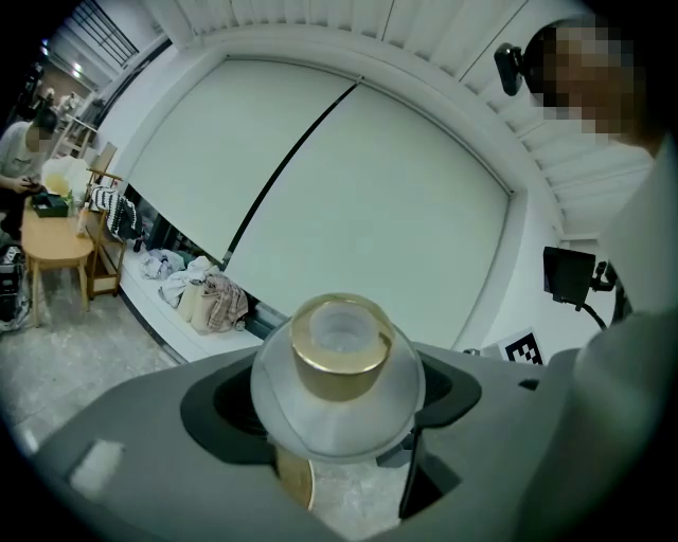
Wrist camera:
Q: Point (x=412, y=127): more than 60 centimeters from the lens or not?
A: Yep.
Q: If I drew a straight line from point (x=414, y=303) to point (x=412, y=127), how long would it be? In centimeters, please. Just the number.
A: 139.7
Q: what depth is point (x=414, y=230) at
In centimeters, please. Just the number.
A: 101.2
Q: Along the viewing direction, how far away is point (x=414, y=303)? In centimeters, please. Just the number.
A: 103.1
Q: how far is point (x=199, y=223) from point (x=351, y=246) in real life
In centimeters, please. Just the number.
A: 107.8
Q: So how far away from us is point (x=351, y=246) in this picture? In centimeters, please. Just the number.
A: 98.8
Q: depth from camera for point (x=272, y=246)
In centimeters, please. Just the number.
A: 95.7
